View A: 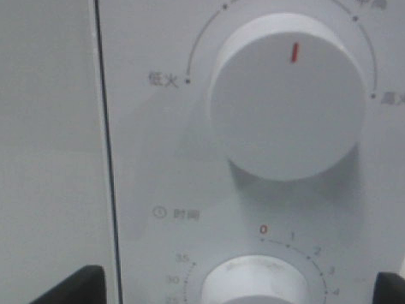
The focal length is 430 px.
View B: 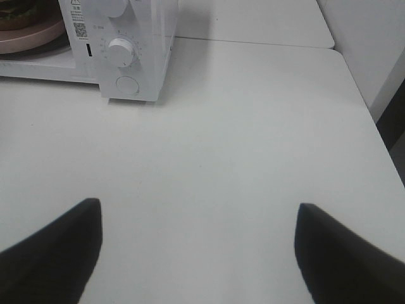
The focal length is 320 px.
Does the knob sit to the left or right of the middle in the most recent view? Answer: left
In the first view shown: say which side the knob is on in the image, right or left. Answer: right
